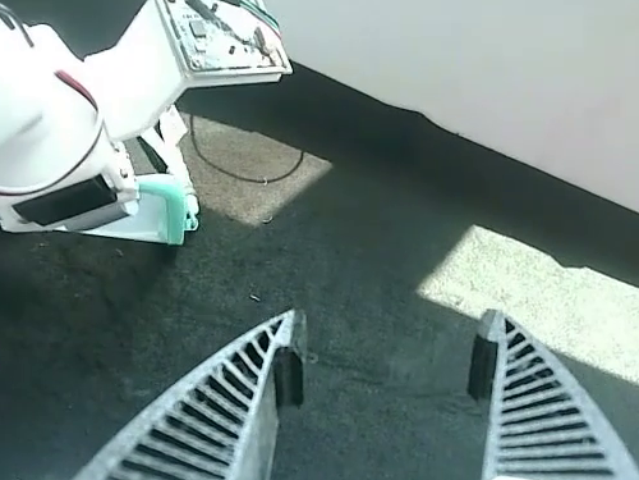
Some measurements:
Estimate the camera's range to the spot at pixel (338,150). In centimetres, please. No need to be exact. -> Approximately 51 centimetres
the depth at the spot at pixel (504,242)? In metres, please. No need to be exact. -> Approximately 0.50 metres
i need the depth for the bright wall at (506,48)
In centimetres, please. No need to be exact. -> Approximately 51 centimetres
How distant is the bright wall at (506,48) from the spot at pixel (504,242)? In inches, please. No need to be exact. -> Approximately 7 inches
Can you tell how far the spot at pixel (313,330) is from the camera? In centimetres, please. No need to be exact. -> Approximately 41 centimetres
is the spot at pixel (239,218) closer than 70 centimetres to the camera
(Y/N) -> Y
